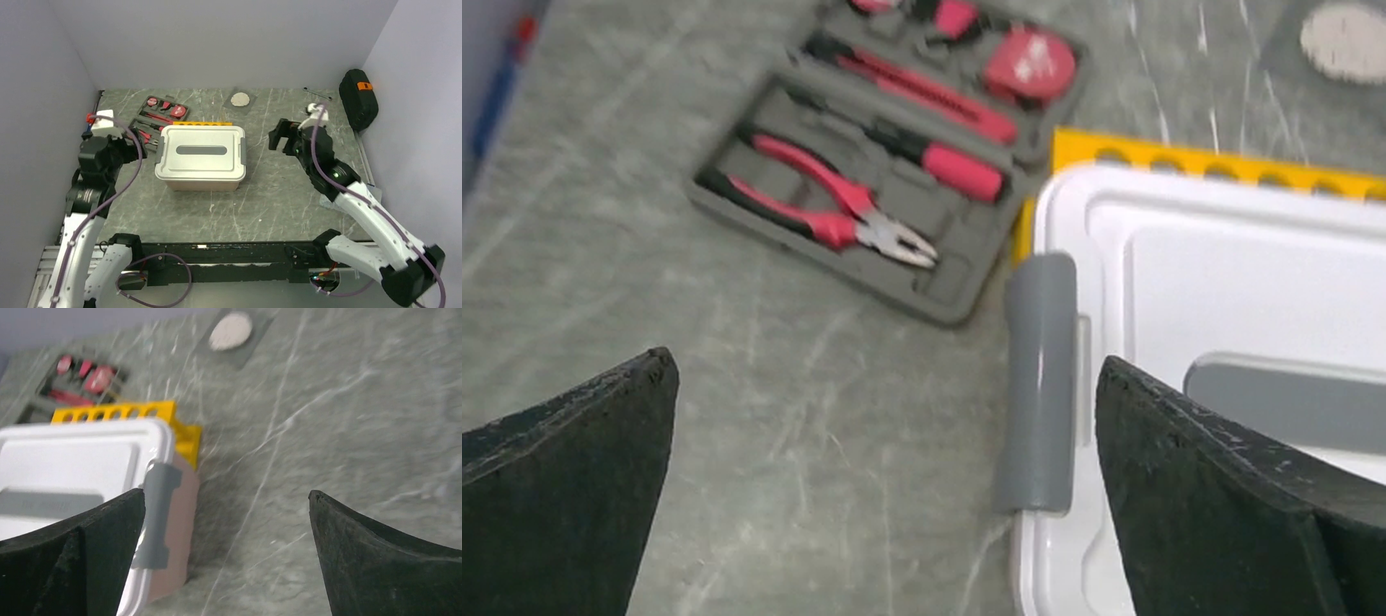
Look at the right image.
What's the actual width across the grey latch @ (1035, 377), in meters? 0.026 meters.
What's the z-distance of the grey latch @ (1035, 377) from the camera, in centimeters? 27.9 centimeters.
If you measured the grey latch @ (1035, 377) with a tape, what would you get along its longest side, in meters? 0.104 meters.
